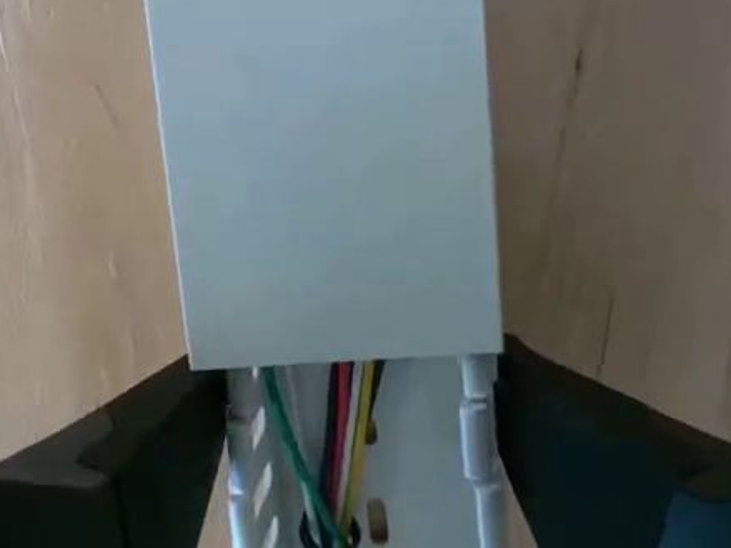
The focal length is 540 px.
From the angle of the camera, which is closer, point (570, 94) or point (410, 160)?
point (410, 160)

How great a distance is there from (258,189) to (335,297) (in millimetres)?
21

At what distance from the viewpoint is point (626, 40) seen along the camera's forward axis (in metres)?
0.129

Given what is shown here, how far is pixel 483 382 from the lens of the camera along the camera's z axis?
0.099m

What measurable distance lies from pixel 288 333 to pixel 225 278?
0.043 feet

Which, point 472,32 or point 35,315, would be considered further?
point 35,315

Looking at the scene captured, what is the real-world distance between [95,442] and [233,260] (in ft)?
0.109

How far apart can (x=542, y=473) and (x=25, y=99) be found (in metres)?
0.158

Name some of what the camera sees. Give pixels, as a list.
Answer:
- cables (325, 463)

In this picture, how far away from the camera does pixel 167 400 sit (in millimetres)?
74

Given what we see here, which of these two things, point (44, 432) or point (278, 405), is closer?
point (278, 405)

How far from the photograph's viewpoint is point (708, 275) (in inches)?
5.29

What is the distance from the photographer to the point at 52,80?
14.1 centimetres

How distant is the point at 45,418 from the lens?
155 mm

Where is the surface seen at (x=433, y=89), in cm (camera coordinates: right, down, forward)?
(1.0, -2.7, 8.1)

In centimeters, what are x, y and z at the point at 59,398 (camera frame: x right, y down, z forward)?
(-9.3, 3.8, 15.4)

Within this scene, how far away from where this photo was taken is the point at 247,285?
8.4 centimetres

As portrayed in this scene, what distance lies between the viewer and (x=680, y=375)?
0.453 ft
